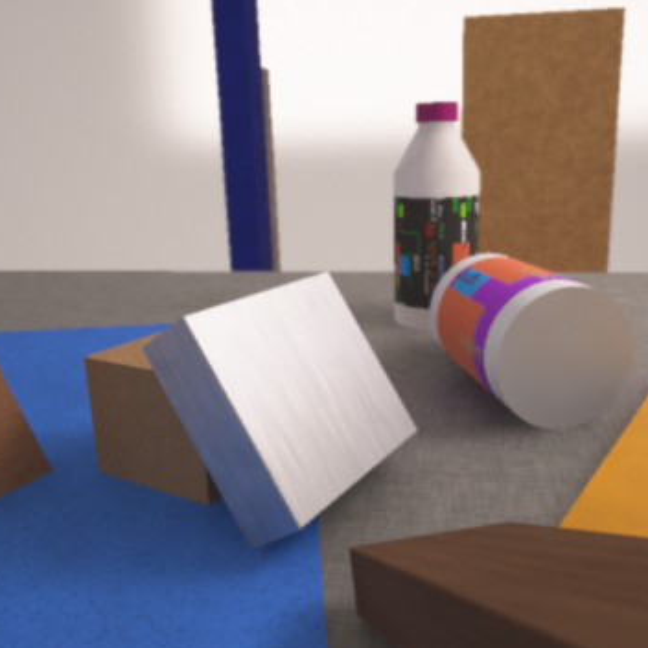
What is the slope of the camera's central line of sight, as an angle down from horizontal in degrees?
15 deg
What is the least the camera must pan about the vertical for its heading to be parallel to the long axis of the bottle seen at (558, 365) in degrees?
8 deg
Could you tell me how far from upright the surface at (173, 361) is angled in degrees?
0 deg
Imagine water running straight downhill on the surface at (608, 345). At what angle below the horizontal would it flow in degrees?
90 deg
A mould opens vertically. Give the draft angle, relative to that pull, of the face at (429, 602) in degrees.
0 deg
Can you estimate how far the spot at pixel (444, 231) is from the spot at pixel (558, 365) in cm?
18.6 cm
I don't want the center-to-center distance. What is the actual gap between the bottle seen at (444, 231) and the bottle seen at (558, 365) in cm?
4.0 cm
